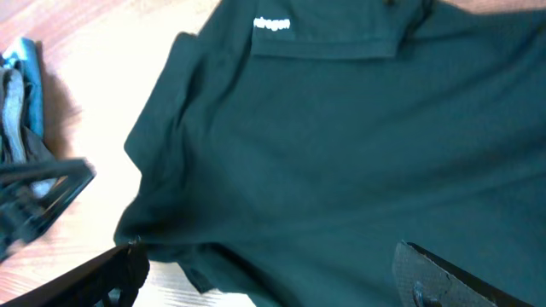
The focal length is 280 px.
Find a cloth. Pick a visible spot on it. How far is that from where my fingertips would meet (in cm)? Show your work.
Where the fingertips would meet: pixel (269, 254), depth ≈ 9.5 cm
Cloth: pixel (20, 55), depth ≈ 48.4 cm
Ahead = object depth − fingertip depth = 48.4 − 9.5 = 38.9 cm
Right of the fingertips ≈ -44.2 cm
Down from the fingertips ≈ -20.6 cm
Straight-line distance = √(ahead² + right² + down²) = √(38.9² + (-44.2)² + (-20.6)²) = 62.4 cm
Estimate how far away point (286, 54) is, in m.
0.293
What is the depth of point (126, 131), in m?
0.397
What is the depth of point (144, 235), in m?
0.353
